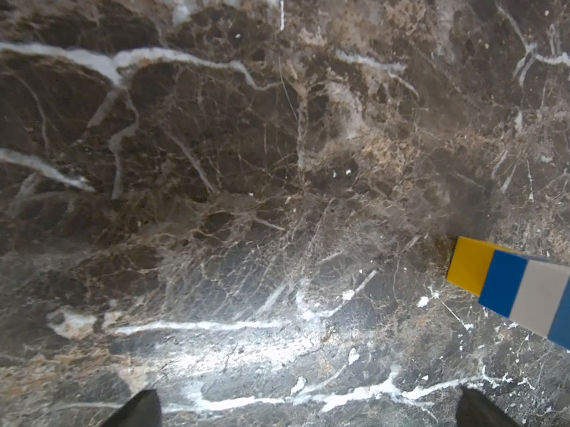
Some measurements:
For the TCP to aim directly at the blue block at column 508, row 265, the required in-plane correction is 0.11 m to the right and 0.00 m up.
